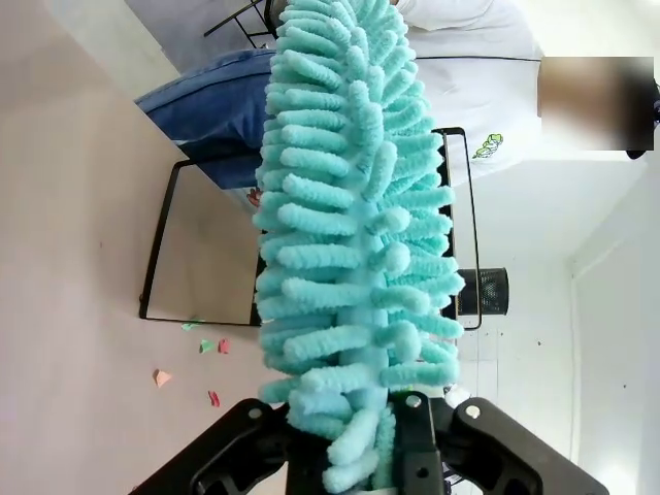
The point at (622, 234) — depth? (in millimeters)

roughly 2155 millimeters

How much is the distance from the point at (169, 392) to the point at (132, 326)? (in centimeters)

roughly 10.8 centimeters

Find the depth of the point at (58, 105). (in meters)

roughly 0.274 meters

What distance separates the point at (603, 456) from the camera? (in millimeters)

roughly 1900 millimeters

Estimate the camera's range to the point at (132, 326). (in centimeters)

roughly 37.8 centimeters

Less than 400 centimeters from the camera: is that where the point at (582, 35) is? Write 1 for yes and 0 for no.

1

